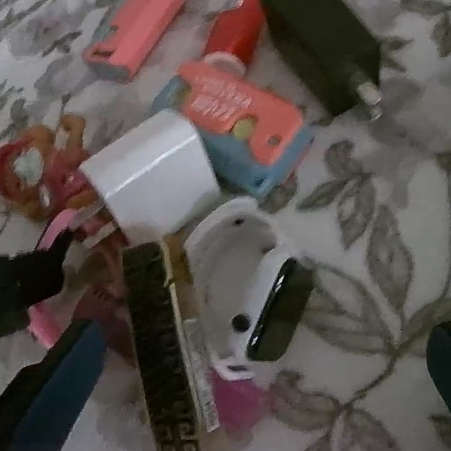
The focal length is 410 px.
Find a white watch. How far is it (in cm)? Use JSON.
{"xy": [253, 280], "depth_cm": 12.4}
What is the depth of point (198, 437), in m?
0.11
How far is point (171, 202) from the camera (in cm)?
15.0
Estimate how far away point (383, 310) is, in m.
0.14
